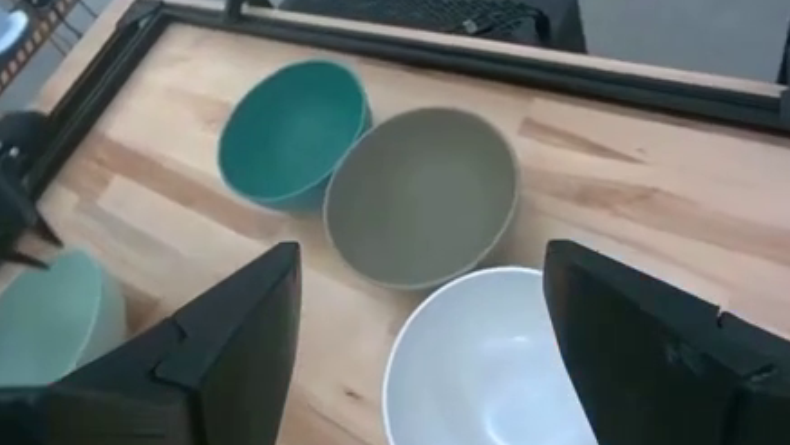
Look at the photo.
Q: My fingers vs the white bowl seen at <501, 377>: how far apart, left to right? Reply in plain English.
A: 8.0 centimeters right or so.
Q: What's the vertical misalignment between the gripper heading and the white bowl seen at <501, 377>, seen in the wrist cam? Reply in plain English.
A: 21.9 centimeters down in the wrist view.
Q: Along the direction of approach, how far does the taupe grey bowl seen at <423, 196> lie ahead of the tips? Reply in plain English.
A: I'd say 34.2 centimeters.
